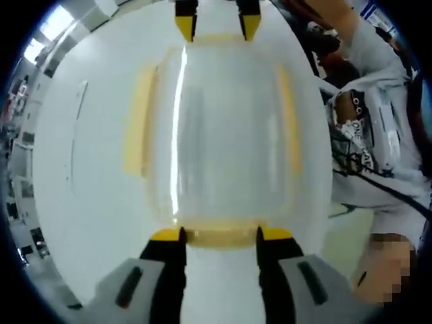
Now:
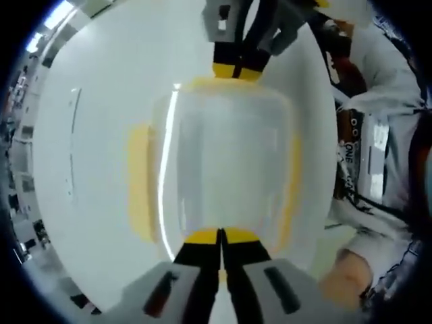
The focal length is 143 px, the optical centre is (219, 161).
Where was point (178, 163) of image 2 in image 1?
[176, 127]
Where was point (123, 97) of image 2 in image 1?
[130, 81]
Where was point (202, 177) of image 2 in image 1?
[199, 138]
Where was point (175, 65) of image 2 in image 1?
[175, 55]
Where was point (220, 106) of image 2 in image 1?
[213, 81]
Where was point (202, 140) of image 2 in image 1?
[198, 106]
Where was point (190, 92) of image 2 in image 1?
[187, 73]
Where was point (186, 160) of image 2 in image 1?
[184, 124]
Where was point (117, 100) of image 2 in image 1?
[123, 84]
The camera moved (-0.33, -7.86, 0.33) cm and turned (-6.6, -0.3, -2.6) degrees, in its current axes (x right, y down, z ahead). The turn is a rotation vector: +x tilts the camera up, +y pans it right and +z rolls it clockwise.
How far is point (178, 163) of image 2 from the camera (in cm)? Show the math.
In image 1: (176, 127)
Lens distortion: small
Corrected for the turn = (176, 127) rotated by (6.6, 0.3, 2.6) degrees = (177, 107)
Shift in y = 107 - 163 = -56 px
Pixels from centre = 107 - 161 = -54 px
Depth = (focal length * move down - pixels from centre * move ahead) / shift = (143 * (-7.86) - (-54) * 0.33) / (-56) = (-1123.98 - (-17.82)) / (-56) = -1106.16 / (-56) = 19.8 cm
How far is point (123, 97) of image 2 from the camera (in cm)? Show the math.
In image 1: (130, 81)
Lens distortion: too large to triangulate
Estimated depth: about 18.6 cm
